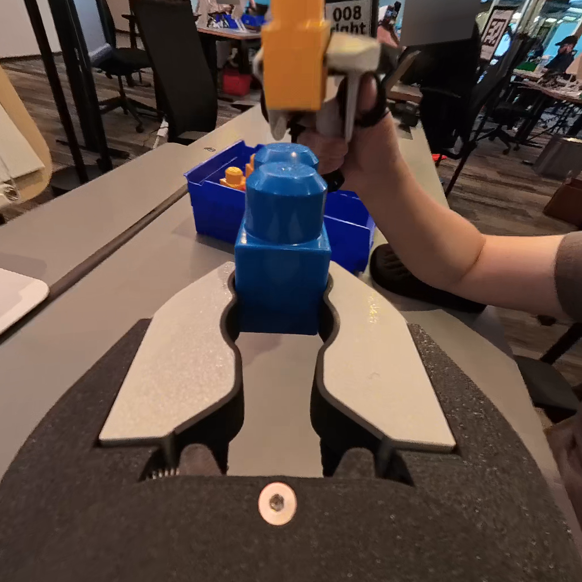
How far are the point at 253,465 and the point at 30,280 from each other? Use mm. 353 millimeters
Is the camera more than 200 millimeters away from the point at 14,296? (yes/no) yes
Which lies at the greater depth: the point at 30,280 or the point at 315,220? the point at 30,280
So how far away from us is the point at 253,465 in this picture? Use mm. 276 millimeters
Assess if the point at 67,333 is at a larger distance from the camera than the point at 421,306. (yes/no) no
